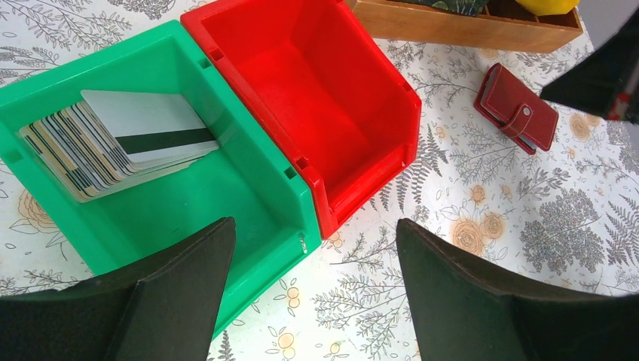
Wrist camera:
Prompt: Toward the card holder at (509, 104) in the image: is the wooden tray at (506, 29) moved up or down?
1: up
2: down
Response: 2

Prompt: Which horizontal direction in the frame leads the bright red bin at (329, 98) to the card holder at (509, 104)?
1: left
2: right
Response: 2

Prompt: Choose right or left: where is the wooden tray at (506, 29) relative to the gripper jaws in the photo?
1: right
2: left
Response: 1

